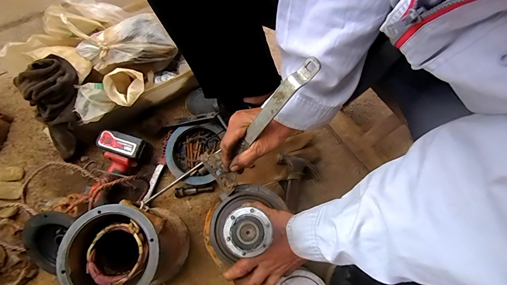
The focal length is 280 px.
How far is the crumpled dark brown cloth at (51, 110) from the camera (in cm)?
60.4
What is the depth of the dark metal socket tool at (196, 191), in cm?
64.5
